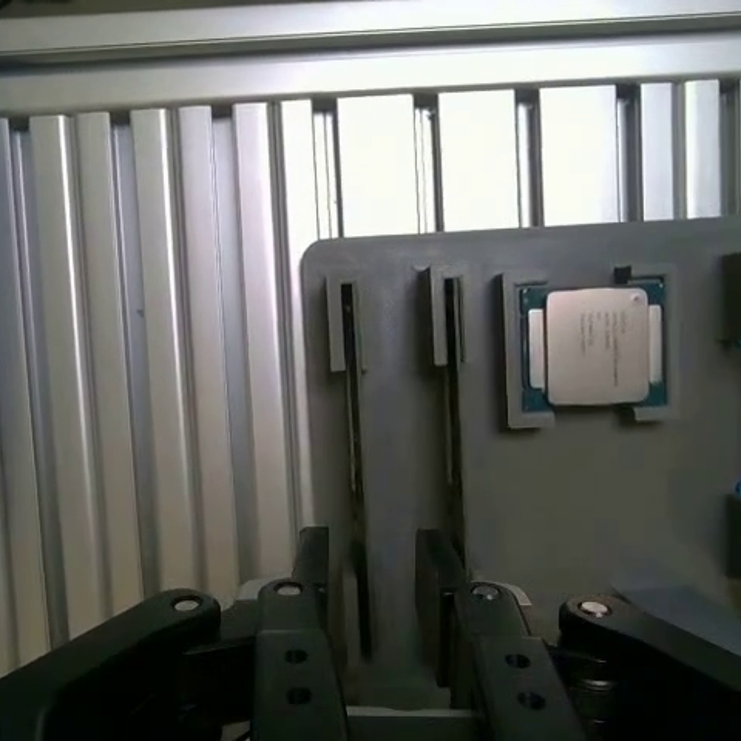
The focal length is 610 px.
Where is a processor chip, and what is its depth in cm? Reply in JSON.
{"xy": [598, 358], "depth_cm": 22.0}
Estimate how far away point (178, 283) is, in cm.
24.5
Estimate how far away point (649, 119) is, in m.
0.239
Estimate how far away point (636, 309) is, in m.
0.219
